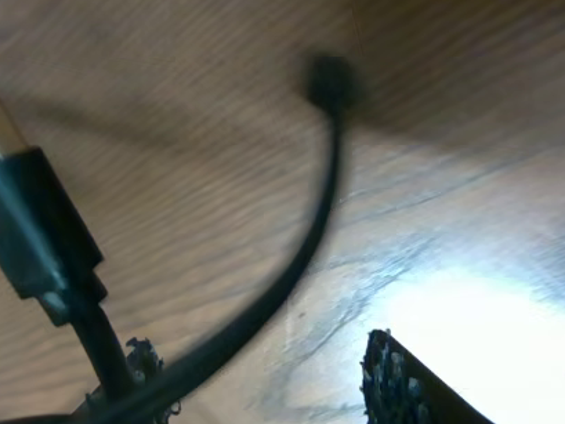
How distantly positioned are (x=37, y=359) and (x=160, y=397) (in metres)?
0.228

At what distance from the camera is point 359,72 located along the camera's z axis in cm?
17.1

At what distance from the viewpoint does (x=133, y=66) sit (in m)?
0.203

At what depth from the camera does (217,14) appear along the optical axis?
18.4 cm

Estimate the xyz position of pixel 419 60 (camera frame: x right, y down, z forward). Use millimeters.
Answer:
(49, -55, 163)

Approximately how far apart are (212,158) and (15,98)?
0.395ft

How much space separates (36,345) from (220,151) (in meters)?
0.176

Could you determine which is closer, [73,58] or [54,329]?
[73,58]

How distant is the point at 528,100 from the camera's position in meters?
0.154

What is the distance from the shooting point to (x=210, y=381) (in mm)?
224

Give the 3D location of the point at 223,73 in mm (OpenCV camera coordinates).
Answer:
(-25, -58, 189)

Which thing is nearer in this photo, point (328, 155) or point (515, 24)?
point (515, 24)

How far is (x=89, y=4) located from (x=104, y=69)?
30 millimetres

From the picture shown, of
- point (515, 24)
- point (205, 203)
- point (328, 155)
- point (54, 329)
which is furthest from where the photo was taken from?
point (54, 329)

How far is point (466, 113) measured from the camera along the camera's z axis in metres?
0.161

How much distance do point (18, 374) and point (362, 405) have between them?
0.712 ft

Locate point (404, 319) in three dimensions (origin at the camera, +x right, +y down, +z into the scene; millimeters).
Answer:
(49, 44, 184)

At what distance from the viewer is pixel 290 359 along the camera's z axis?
205 millimetres

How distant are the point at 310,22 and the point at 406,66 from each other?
4.1 cm

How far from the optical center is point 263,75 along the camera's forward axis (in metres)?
0.183

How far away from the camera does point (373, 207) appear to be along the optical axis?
0.587 ft

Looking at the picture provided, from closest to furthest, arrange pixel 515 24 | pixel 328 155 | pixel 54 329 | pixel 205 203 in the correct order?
1. pixel 515 24
2. pixel 328 155
3. pixel 205 203
4. pixel 54 329
